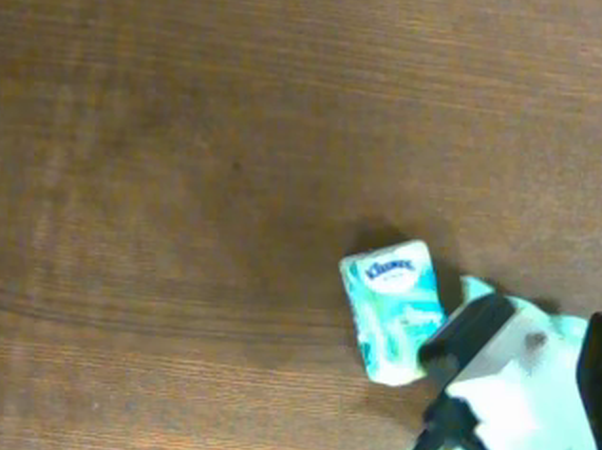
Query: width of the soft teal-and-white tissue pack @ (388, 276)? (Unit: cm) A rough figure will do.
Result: About 5 centimeters
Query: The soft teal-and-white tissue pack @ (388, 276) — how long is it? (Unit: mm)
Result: About 75 millimeters
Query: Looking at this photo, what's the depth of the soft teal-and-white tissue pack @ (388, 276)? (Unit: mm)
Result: About 361 millimeters
